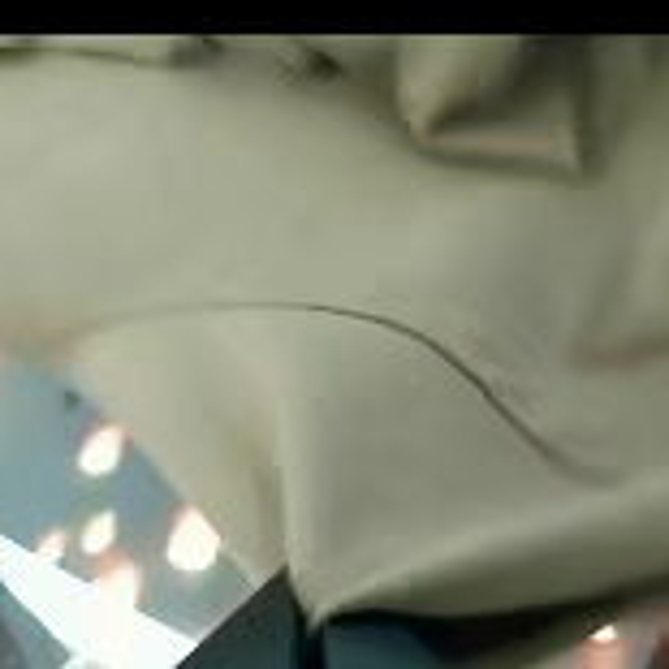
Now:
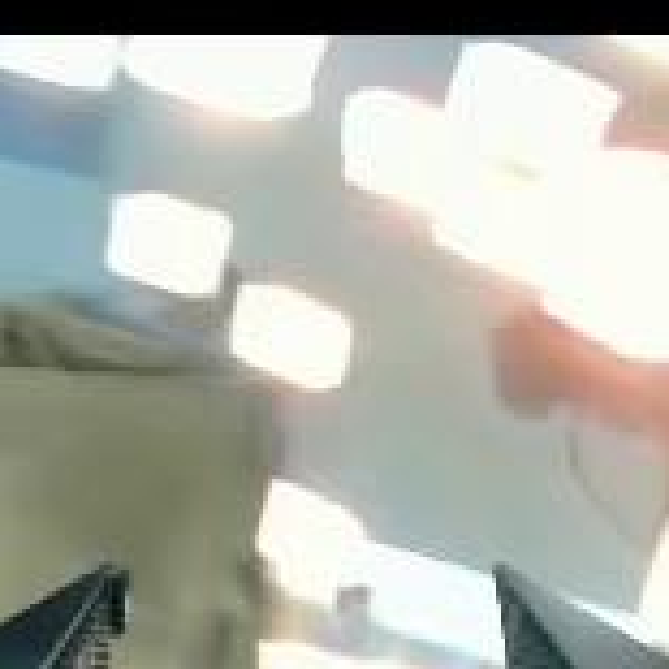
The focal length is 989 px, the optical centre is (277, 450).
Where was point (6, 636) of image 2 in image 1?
on the gripper
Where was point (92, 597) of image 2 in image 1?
on the gripper
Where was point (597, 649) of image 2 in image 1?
on the gripper
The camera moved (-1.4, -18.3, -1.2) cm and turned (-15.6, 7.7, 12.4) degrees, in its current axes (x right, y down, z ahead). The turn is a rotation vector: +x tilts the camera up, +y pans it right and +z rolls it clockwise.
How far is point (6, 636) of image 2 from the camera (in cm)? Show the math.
Match in image 1: it moves with the camera, so can't triangulate
Estimated depth: about 13.1 cm
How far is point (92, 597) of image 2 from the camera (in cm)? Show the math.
Match in image 1: it moves with the camera, so can't triangulate
Estimated depth: about 14.9 cm
